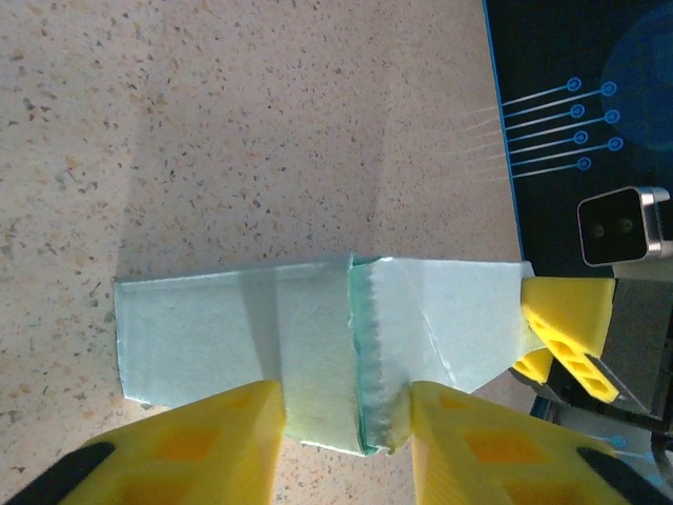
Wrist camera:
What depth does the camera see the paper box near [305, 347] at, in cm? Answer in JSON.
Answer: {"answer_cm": 9.2}
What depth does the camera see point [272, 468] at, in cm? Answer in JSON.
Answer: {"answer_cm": 9.0}
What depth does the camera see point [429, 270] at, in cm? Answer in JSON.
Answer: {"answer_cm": 10.8}
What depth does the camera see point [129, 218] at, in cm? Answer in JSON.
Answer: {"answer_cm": 14.8}
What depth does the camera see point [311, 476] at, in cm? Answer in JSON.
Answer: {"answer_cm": 21.1}
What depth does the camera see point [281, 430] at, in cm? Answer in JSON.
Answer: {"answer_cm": 9.7}
